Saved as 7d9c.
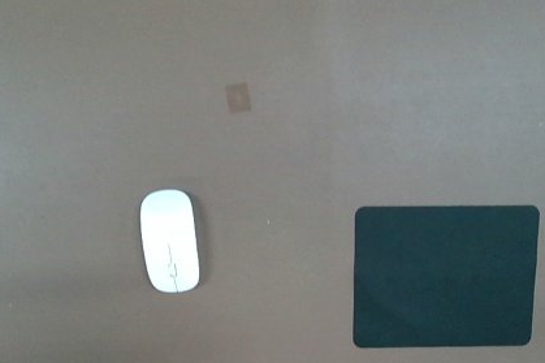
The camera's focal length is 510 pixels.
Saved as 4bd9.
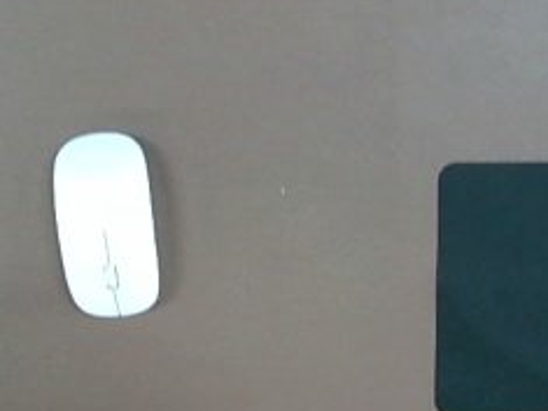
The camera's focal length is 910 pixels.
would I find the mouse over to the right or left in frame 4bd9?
Left
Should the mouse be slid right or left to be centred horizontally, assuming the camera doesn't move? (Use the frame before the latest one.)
Right
